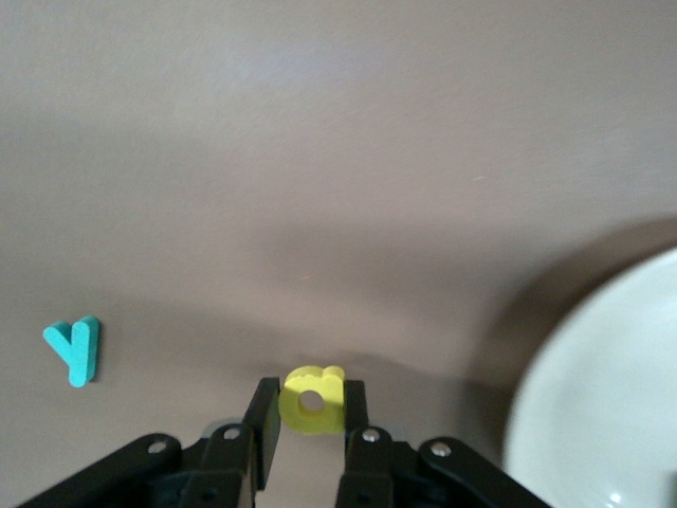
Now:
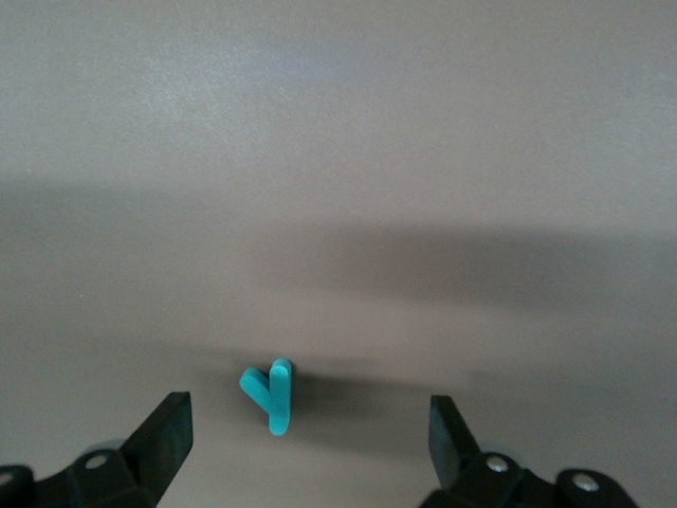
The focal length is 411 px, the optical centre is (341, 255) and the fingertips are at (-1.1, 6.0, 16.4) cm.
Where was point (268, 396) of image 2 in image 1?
[68, 348]
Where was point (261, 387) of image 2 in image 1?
[63, 339]
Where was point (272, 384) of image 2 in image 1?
[73, 338]
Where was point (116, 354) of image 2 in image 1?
out of view
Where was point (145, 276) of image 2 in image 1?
out of view
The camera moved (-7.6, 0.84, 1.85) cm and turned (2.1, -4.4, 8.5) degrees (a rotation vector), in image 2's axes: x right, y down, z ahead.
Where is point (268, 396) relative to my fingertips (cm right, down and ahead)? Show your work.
In image 1: (68, 348)
Lens distortion: small
Corrected for the turn = (68, 348) rotated by (-2.1, 4.4, -8.5) degrees = (126, 395)
Parallax in x = 126 - 268 = -142 px
Pixels from centre = 126 - 341 = -215 px
Depth = (focal length * move right - pixels from centre * move ahead) / parallax = (411 * (-7.6) - (-215) * 1.85) / (-142) = (-3123.6 - (-397.75)) / (-142) = -2725.85 / (-142) = 19.2 cm
Right of the camera = (x - centre x) * depth / focal length = (268 - 341) * 19.2 / 411 = -3.4 cm
Down from the camera = (y - centre y) * depth / focal length = (396 - 255) * 19.2 / 411 = 6.6 cm
Offset = (right, down, depth) - fingertips = (-3.4, 6.6, 19.2) - (-1.1, 6.0, 16.4) = (-2.3, 0.6, 2.8) cm
If I closed now, would that point be between the fingertips? no
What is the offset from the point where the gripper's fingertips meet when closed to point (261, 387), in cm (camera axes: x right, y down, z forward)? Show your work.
In image 1: (63, 339)
Lens distortion: small
Corrected for the turn = (63, 339) rotated by (-2.1, 4.4, -8.5) degrees = (120, 387)
Parallax in x = 120 - 261 = -141 px
Pixels from centre = 120 - 341 = -221 px
Depth = (focal length * move right - pixels from centre * move ahead) / parallax = (411 * (-7.6) - (-221) * 1.85) / (-141) = (-3123.6 - (-408.85)) / (-141) = -2714.75 / (-141) = 19.3 cm
Right of the camera = (x - centre x) * depth / focal length = (261 - 341) * 19.3 / 411 = -3.8 cm
Down from the camera = (y - centre y) * depth / focal length = (387 - 255) * 19.3 / 411 = 6.2 cm
Offset = (right, down, depth) - fingertips = (-3.8, 6.2, 19.3) - (-1.1, 6.0, 16.4) = (-2.7, 0.2, 2.9) cm
If I closed now, would that point be between the fingertips? no
